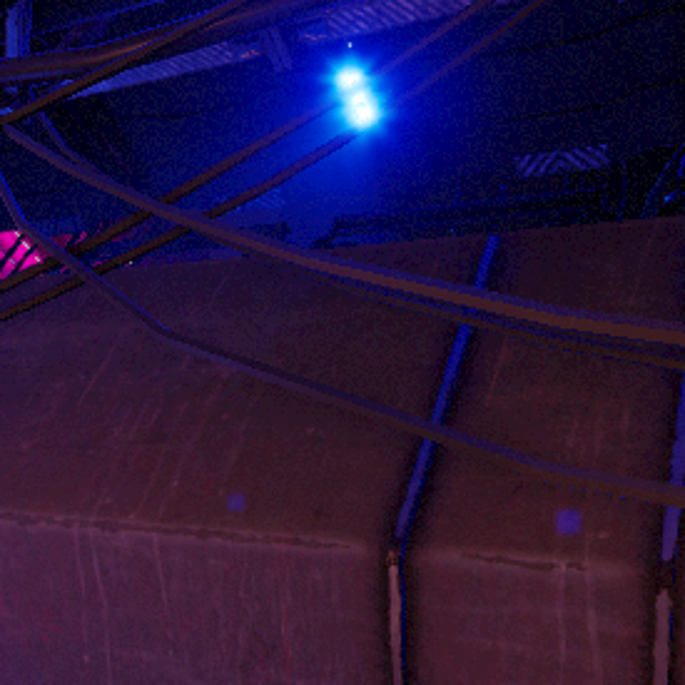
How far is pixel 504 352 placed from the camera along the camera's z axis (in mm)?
5169

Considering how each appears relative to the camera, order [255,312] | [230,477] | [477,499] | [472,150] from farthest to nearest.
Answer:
1. [472,150]
2. [255,312]
3. [230,477]
4. [477,499]

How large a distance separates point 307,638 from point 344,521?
0.77 metres

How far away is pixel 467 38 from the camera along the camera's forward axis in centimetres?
1118

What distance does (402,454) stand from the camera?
4858 mm

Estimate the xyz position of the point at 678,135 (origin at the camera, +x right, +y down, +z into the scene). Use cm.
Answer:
(441, -257, 1101)

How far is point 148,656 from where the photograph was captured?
5.22m

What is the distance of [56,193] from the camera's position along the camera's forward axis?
15.8m

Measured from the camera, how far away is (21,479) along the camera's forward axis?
608 cm

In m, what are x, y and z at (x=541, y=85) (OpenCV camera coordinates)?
(2.63, -3.20, 11.24)

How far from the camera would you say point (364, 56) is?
6842 cm

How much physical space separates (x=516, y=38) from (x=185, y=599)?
8.60 m

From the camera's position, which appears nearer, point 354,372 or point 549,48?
point 354,372

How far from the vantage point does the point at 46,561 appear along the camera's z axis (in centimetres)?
565

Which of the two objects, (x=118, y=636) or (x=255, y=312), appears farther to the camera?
(x=255, y=312)

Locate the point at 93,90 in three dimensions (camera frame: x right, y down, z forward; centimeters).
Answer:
(-195, -189, 699)

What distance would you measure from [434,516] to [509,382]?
1046mm

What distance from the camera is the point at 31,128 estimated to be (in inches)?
584

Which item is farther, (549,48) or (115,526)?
(549,48)

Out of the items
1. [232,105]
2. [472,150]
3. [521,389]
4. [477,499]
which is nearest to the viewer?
[477,499]

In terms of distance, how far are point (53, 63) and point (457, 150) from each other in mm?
8725

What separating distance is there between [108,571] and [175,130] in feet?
32.0

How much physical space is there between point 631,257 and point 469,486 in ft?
6.54
